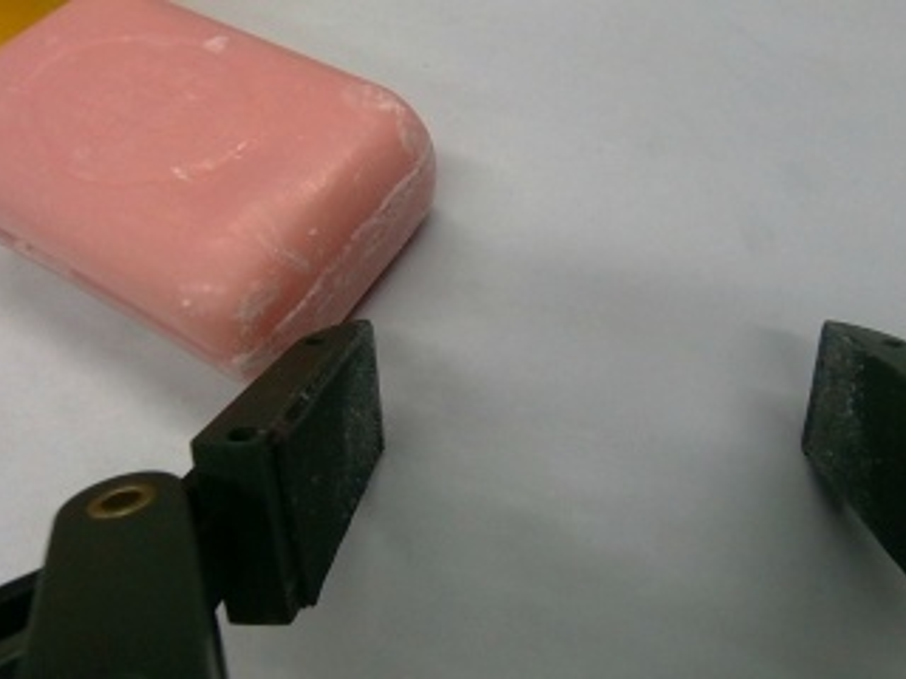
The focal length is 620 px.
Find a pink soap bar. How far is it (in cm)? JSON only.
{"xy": [196, 168], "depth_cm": 9.7}
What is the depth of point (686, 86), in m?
0.143
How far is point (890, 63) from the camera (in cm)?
14.7
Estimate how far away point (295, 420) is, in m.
0.065
